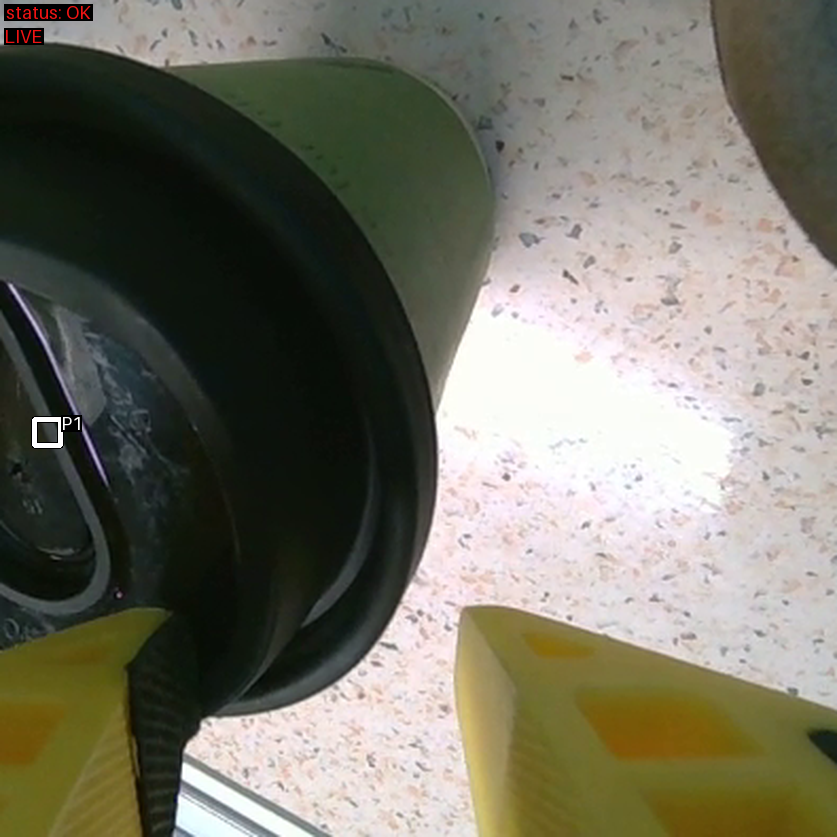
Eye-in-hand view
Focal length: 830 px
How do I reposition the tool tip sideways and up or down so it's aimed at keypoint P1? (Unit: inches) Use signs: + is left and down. (1.1, -1.1)
